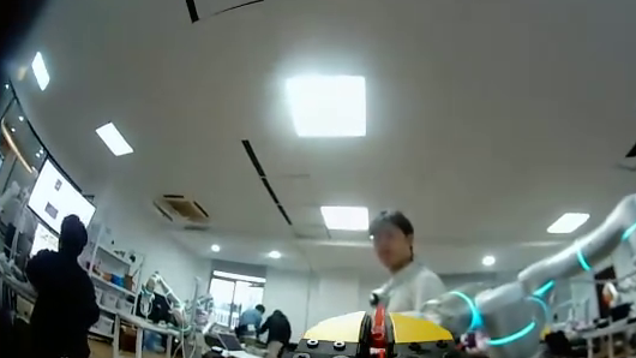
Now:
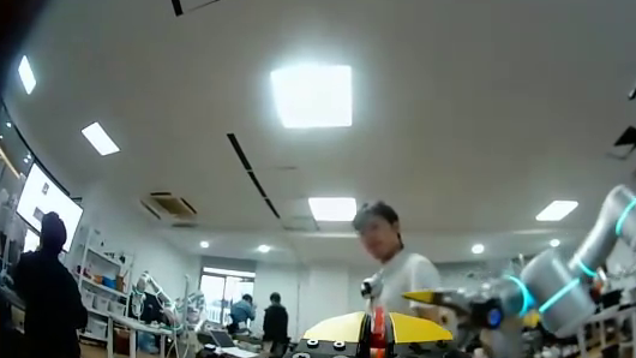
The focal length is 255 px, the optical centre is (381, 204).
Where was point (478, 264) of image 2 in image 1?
[488, 276]
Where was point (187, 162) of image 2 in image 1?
[201, 167]
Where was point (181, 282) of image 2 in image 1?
[191, 284]
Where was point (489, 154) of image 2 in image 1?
[501, 166]
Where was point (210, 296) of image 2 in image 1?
[219, 299]
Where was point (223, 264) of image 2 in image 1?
[234, 269]
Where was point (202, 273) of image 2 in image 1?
[212, 276]
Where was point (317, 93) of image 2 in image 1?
[331, 102]
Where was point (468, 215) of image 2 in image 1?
[480, 227]
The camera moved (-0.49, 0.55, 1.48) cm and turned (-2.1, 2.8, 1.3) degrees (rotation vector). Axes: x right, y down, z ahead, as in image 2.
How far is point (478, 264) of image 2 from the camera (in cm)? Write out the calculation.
Same point in image 1: (488, 276)
Lens distortion: too large to triangulate
Depth ≈ 512.4 cm
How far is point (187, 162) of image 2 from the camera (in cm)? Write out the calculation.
Same point in image 1: (201, 167)
Lens distortion: too large to triangulate
Depth ≈ 225.2 cm
